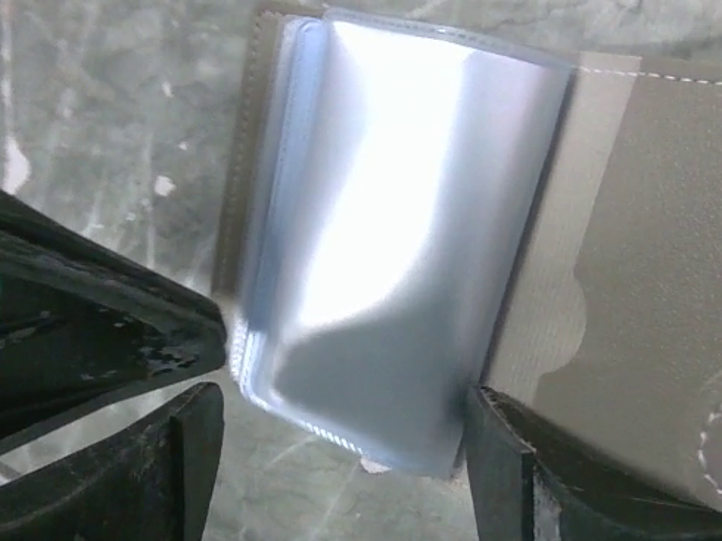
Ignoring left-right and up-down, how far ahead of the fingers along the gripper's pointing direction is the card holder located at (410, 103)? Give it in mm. Around 37 millimeters
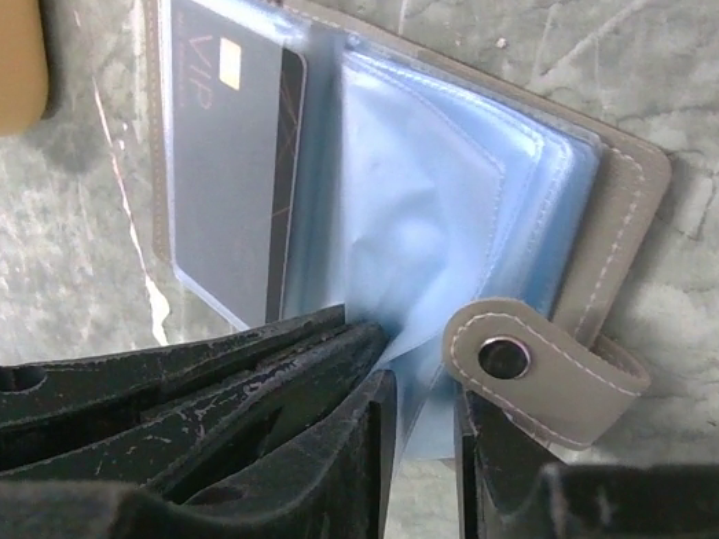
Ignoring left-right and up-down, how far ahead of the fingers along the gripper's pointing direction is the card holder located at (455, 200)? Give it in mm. Around 17 millimeters
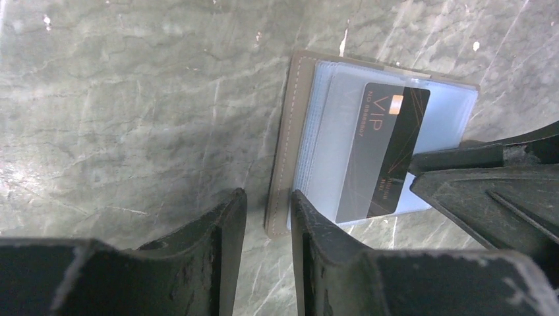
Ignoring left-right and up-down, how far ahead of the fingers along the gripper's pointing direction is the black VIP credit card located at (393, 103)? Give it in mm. Around 49 millimeters
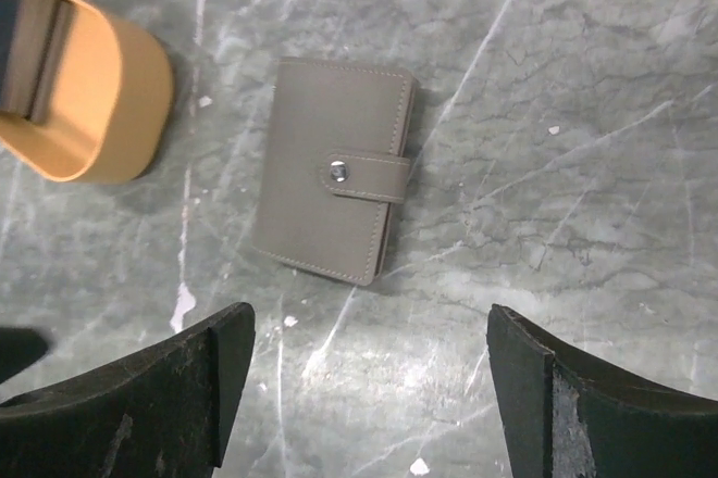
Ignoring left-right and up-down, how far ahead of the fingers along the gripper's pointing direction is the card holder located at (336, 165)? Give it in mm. Around 99 millimeters
